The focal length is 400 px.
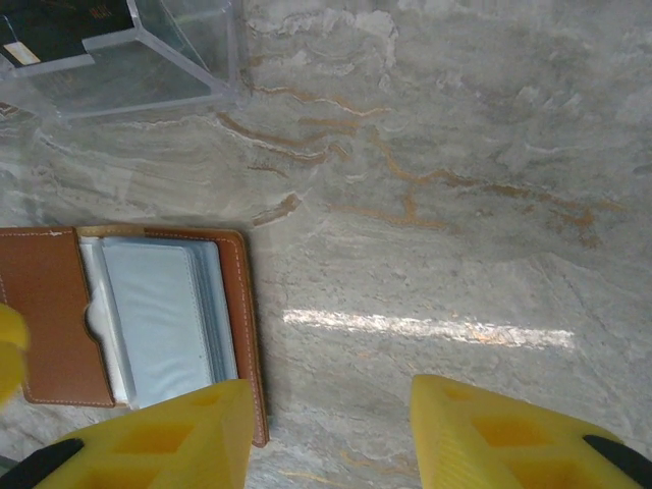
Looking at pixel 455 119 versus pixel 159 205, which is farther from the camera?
pixel 159 205

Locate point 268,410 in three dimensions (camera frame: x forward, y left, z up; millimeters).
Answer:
(190, 28, -79)

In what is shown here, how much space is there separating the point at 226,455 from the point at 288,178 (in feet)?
0.330

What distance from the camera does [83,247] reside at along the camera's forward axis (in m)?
0.200

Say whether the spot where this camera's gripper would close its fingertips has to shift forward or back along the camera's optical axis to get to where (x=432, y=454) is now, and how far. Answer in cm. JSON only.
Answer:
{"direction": "back", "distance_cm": 1.8}

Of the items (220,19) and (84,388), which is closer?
(220,19)

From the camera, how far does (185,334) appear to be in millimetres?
176

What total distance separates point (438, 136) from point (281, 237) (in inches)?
2.78

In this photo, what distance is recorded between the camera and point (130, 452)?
66 millimetres

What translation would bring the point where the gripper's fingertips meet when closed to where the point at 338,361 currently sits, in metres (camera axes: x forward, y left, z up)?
(0.072, -0.004, -0.013)

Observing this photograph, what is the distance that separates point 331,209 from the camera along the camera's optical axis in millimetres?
147

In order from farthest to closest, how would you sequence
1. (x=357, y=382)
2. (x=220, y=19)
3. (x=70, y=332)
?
1. (x=70, y=332)
2. (x=357, y=382)
3. (x=220, y=19)

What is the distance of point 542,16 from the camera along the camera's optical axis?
0.348ft

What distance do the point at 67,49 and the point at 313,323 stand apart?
0.148 metres

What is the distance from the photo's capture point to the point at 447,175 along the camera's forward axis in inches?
5.01

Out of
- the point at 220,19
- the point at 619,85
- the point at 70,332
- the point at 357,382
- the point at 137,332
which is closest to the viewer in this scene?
the point at 619,85

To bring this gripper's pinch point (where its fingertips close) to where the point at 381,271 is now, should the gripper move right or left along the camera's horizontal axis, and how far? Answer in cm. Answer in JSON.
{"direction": "right", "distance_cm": 1.9}

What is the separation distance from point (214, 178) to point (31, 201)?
13.0cm

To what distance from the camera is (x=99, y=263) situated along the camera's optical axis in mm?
193

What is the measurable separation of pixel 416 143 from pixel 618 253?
0.068 metres

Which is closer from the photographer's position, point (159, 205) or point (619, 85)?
point (619, 85)

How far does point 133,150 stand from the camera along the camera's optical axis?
178mm

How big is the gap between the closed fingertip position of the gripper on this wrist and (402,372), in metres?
0.069

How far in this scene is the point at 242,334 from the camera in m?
0.173

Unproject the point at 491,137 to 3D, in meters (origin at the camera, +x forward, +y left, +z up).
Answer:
(0.119, -0.049, 0.033)

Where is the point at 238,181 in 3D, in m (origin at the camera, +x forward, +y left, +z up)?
(0.160, 0.036, 0.025)

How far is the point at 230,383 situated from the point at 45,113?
186mm
